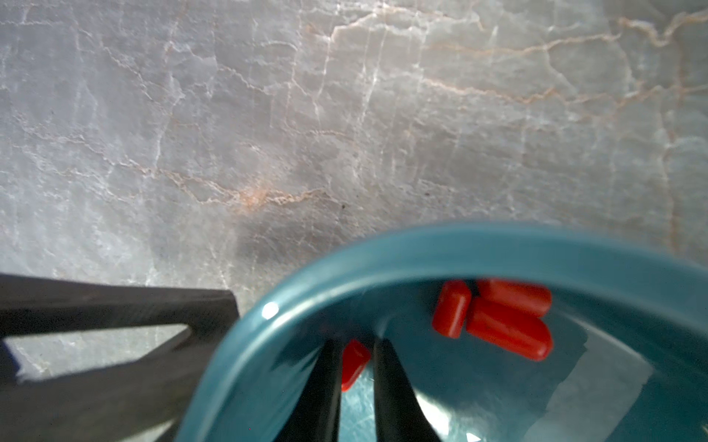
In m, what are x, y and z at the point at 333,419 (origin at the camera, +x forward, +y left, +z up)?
(0.072, 0.006, -0.055)

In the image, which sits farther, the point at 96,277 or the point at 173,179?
the point at 96,277

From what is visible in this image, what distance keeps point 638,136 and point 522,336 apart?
0.066 m

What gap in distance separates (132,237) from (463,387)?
6.88 inches

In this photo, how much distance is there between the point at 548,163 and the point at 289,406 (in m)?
0.117

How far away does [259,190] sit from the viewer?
112 mm

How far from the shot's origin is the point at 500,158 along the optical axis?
84 millimetres

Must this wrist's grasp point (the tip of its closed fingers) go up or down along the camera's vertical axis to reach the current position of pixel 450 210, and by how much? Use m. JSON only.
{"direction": "up", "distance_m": 0.052}

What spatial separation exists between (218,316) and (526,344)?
0.098m

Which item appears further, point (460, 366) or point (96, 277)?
point (96, 277)

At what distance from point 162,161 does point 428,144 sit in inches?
5.15

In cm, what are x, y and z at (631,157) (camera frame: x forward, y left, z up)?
(7.5, -8.4, 1.6)

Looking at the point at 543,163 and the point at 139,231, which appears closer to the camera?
the point at 543,163

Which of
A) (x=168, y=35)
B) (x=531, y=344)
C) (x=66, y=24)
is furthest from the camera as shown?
(x=66, y=24)

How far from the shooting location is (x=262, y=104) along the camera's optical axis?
0.108 m

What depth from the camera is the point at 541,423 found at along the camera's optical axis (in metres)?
0.083

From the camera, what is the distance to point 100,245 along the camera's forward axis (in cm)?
14.4

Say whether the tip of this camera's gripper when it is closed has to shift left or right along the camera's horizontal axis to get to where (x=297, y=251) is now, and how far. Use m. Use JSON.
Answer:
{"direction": "left", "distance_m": 0.026}

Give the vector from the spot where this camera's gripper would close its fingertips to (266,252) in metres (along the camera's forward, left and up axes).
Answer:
(0.017, 0.041, 0.035)

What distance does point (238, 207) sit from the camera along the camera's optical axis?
0.379 ft

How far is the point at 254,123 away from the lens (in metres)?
0.110

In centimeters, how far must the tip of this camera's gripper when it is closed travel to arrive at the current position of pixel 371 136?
8.0

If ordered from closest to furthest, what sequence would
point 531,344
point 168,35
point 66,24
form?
point 531,344 < point 168,35 < point 66,24

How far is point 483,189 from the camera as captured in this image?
0.283ft

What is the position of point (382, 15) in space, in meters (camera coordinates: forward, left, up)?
(0.092, -0.010, 0.070)

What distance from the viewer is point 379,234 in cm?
9.7
